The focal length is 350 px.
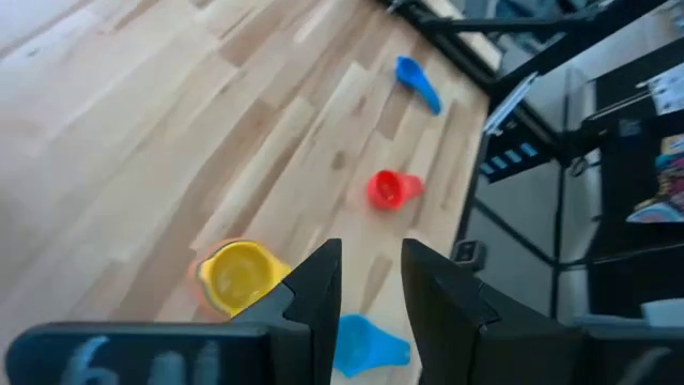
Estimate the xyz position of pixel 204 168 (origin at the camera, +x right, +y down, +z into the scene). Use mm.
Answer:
(-175, -33, 432)

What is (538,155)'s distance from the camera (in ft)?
2.86

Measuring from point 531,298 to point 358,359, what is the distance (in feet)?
6.30

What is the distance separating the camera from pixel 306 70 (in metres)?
0.56

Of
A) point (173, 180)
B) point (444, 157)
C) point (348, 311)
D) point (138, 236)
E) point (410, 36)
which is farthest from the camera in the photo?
point (410, 36)

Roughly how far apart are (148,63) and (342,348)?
0.43 metres

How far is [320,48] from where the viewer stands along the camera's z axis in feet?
1.94

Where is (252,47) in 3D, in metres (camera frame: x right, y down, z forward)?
(-0.139, -0.223, 0.522)

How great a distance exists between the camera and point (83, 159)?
36.9cm

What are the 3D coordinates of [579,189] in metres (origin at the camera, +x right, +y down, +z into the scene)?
(1.814, -0.040, 2.642)

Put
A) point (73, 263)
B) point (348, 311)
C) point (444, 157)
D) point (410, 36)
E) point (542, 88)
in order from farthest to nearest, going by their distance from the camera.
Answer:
point (542, 88), point (410, 36), point (444, 157), point (348, 311), point (73, 263)

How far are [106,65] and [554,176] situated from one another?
109.28 inches

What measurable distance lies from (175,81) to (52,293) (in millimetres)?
275

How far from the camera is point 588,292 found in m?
2.14

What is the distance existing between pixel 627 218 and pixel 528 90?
2.13 metres

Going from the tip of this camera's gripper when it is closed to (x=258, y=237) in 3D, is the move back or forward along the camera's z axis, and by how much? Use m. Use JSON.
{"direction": "forward", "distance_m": 0.329}

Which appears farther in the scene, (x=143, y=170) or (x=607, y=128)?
(x=607, y=128)

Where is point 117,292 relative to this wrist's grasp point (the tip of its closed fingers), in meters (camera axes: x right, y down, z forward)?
(-0.242, 0.080, 0.240)

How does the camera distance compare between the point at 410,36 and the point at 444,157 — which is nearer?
the point at 444,157

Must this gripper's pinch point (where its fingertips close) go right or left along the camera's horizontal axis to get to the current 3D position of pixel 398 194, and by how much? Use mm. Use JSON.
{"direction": "right", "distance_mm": 74}

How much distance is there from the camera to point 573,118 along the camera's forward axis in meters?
2.93

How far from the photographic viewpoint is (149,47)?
0.44 meters

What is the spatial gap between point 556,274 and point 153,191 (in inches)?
94.69

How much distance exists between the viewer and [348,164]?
546 millimetres

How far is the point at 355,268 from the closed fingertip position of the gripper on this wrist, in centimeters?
39.5

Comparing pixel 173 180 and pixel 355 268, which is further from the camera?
pixel 355 268

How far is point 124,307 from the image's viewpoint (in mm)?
348
